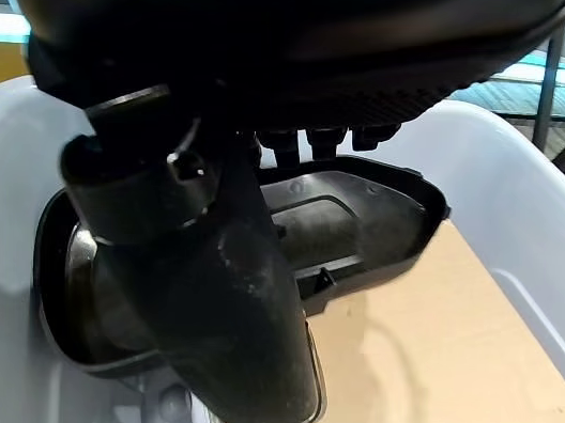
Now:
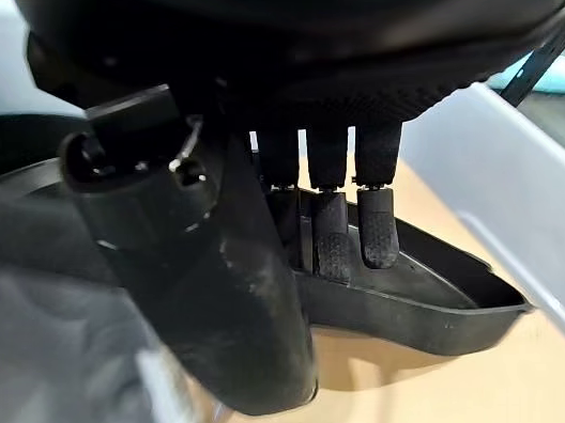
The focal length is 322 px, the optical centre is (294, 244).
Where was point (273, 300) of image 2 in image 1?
on the gripper
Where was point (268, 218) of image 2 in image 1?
on the gripper
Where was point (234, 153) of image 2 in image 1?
on the gripper
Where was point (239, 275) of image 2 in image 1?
on the gripper
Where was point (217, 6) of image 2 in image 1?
on the gripper
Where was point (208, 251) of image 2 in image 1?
on the gripper
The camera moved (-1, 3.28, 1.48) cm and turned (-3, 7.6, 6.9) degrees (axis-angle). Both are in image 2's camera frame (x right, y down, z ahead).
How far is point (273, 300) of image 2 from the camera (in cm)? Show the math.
In image 1: it moves with the camera, so can't triangulate
Depth ≈ 7.3 cm
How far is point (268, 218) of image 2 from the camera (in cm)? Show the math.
In image 1: it moves with the camera, so can't triangulate
Depth ≈ 7.4 cm
